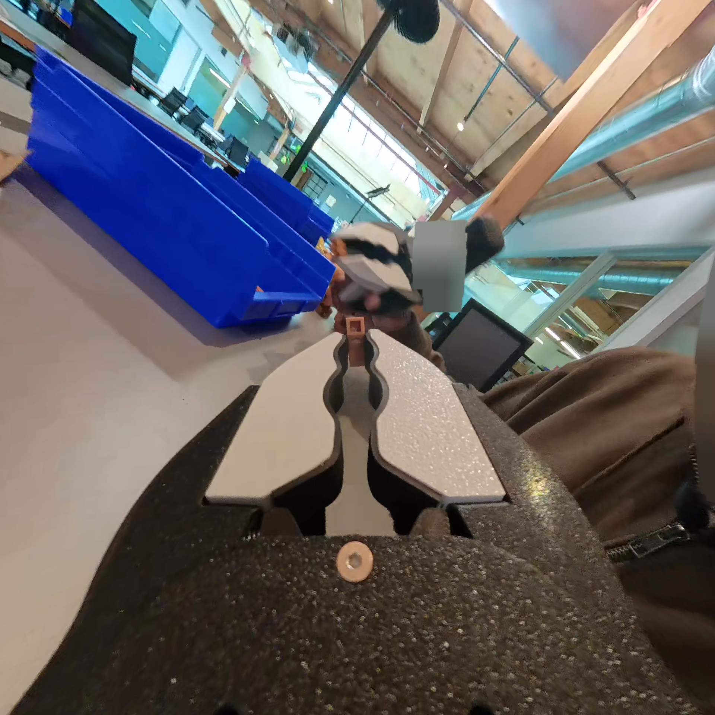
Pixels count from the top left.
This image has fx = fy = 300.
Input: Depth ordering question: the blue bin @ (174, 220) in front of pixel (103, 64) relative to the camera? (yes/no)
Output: Yes
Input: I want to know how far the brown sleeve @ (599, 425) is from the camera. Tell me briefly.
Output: Depth: 0.301 m.
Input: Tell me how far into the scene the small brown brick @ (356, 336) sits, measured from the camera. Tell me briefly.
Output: Roughly 0.133 m.
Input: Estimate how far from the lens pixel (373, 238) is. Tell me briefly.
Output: 0.292 m from the camera.
